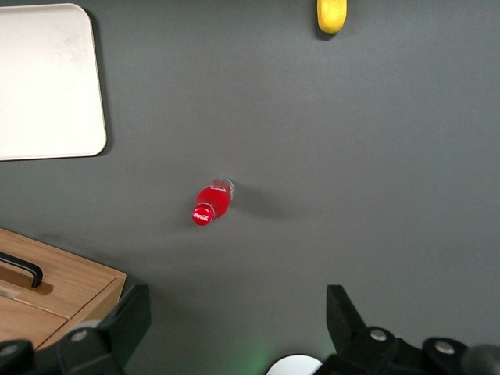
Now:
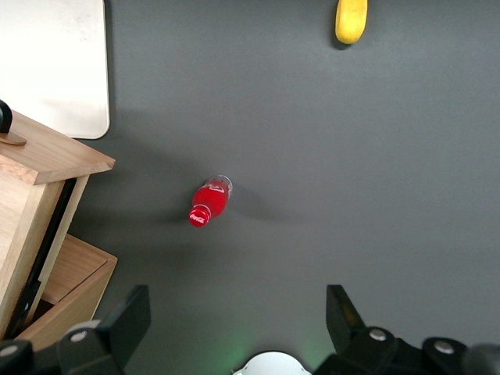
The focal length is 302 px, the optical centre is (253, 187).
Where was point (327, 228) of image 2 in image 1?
[335, 219]
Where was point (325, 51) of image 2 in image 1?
[310, 44]
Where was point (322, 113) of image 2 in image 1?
[315, 104]
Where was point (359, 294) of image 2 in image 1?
[376, 284]
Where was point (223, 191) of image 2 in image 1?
[224, 190]
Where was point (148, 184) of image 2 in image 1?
[150, 195]
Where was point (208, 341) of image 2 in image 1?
[227, 351]
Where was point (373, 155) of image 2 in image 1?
[371, 141]
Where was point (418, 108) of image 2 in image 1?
[410, 88]
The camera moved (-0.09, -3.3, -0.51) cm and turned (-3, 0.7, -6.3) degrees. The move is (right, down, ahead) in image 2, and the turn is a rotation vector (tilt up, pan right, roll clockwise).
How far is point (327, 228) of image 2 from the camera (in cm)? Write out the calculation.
Same point in image 1: (335, 219)
Lens distortion: small
Corrected for the turn = (335, 219) rotated by (3, -0.7, 6.3) degrees = (328, 212)
Parallax in y = 212 − 228 = -16 px
Pixels from centre = 212 − 187 = 25 px
Depth = (focal length × move down − pixels from centre × move ahead) ÷ parallax = (302 × (-3.3) − 25 × (-0.51)) ÷ (-16) = (-996.6 − (-12.75)) ÷ (-16) = -983.85 ÷ (-16) = 61.5 cm
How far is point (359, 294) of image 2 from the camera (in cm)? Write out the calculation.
Same point in image 1: (376, 284)
Lens distortion: small
Corrected for the turn = (376, 284) rotated by (3, -0.7, 6.3) degrees = (360, 279)
Parallax in y = 279 − 294 = -15 px
Pixels from centre = 279 − 187 = 92 px
Depth = (focal length × move down − pixels from centre × move ahead) ÷ parallax = (302 × (-3.3) − 92 × (-0.51)) ÷ (-15) = (-996.6 − (-46.92)) ÷ (-15) = -949.68 ÷ (-15) = 63.3 cm
